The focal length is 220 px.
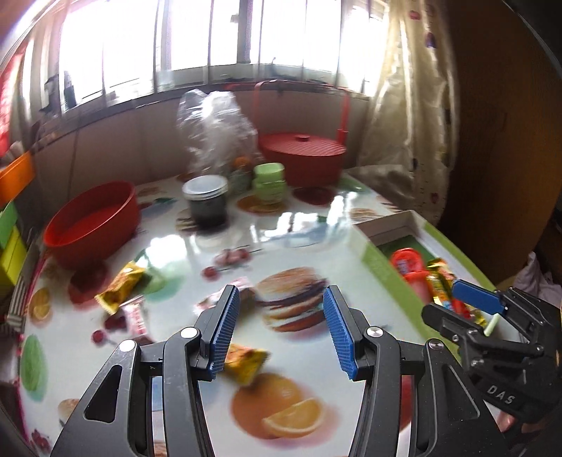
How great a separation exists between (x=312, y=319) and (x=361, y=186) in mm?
375

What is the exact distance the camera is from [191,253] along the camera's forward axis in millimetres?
289

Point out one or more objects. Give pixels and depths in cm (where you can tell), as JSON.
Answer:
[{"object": "yellow snack packet", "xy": [246, 362], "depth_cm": 16.4}, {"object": "red lidded basket", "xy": [301, 155], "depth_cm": 41.7}, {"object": "curtain", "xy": [403, 123], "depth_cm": 61.8}, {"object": "red bowl", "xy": [91, 221]}, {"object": "green tub", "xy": [268, 182], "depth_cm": 37.4}, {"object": "pink-white wrapper", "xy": [135, 315], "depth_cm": 18.6}]

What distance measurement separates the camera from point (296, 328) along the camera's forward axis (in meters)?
0.212

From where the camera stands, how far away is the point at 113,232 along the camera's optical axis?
26.6cm

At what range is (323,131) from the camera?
65.3cm

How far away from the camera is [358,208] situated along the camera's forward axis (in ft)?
1.324

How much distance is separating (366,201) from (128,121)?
59.9cm

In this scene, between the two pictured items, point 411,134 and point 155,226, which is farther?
point 411,134

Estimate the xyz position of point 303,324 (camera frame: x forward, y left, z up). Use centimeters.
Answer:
(21.6, -2.6, -9.4)

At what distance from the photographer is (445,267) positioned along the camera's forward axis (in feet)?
0.804

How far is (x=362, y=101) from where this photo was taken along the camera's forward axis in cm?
65.5

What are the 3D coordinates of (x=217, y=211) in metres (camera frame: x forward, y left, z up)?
(0.342, 0.100, 0.040)

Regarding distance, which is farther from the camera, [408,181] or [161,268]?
[408,181]

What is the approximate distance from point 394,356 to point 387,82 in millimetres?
875

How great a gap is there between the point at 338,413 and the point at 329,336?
0.276 ft

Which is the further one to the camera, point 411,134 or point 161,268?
point 411,134

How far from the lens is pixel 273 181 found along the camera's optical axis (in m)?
0.375
